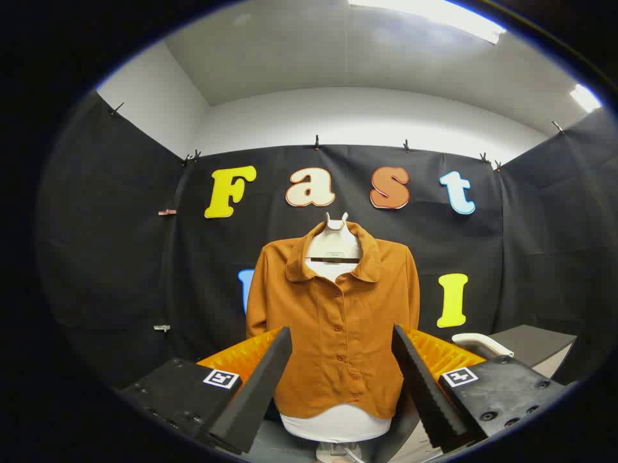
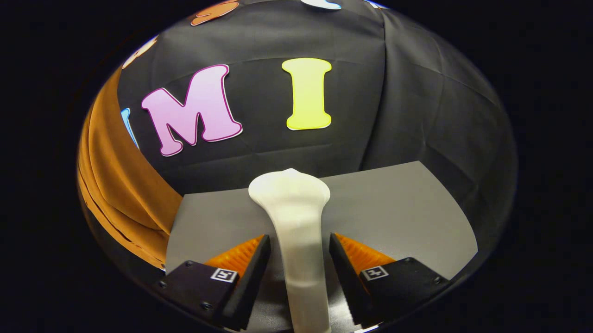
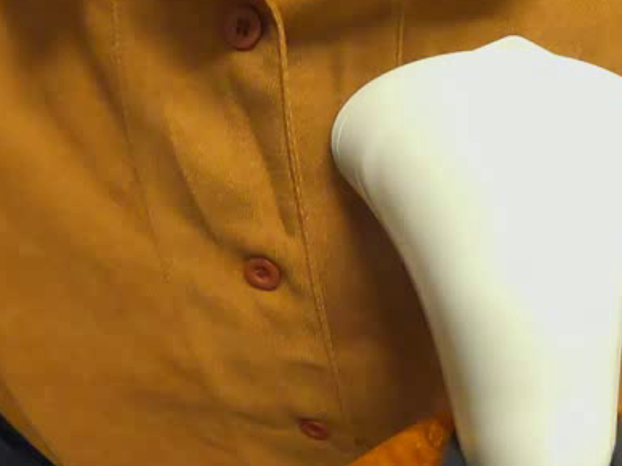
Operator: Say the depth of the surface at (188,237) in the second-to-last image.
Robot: about 17.0 centimeters
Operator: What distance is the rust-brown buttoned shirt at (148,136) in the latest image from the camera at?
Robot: about 19.2 centimeters
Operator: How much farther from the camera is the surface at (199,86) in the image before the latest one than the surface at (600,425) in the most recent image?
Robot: 23.8 centimeters
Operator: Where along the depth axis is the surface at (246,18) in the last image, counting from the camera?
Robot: about 16.2 centimeters
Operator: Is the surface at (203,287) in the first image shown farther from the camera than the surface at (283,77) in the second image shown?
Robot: yes
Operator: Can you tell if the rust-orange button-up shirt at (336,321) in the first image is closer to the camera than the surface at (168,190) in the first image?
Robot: yes
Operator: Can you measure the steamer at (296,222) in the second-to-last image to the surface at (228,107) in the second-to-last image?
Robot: about 48.0 centimeters
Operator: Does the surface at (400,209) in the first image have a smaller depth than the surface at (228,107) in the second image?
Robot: no
